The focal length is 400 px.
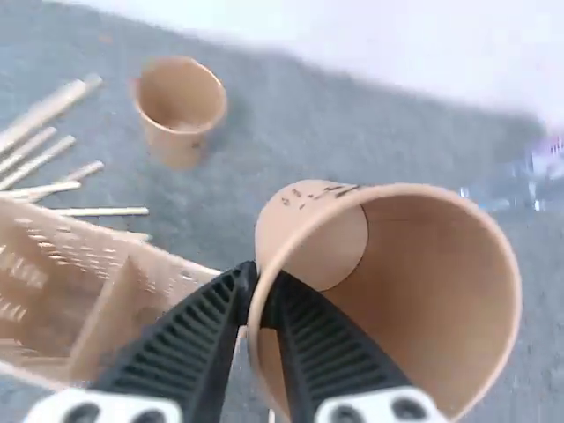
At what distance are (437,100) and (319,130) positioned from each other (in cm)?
19.3

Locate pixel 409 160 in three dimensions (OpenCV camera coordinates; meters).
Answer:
(0.161, -0.060, 0.491)

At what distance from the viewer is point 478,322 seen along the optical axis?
0.444 feet

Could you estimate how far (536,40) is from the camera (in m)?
0.460

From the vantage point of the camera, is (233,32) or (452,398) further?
(233,32)

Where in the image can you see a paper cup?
(414, 265)

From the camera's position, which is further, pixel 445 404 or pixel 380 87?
pixel 380 87

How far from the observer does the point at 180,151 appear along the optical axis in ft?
1.178

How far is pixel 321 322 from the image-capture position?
0.343 feet

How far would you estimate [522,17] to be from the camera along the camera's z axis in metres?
0.437

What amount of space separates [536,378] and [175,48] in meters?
0.538

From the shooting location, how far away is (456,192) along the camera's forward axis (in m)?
0.495

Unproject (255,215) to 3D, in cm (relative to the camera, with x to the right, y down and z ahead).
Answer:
(-2.4, 0.6, 40.9)

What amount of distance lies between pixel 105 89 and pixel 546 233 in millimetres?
549

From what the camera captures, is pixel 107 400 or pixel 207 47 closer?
pixel 107 400

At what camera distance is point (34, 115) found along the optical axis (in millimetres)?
391

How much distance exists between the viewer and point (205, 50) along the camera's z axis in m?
0.475

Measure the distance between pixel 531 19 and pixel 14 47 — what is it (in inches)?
21.75
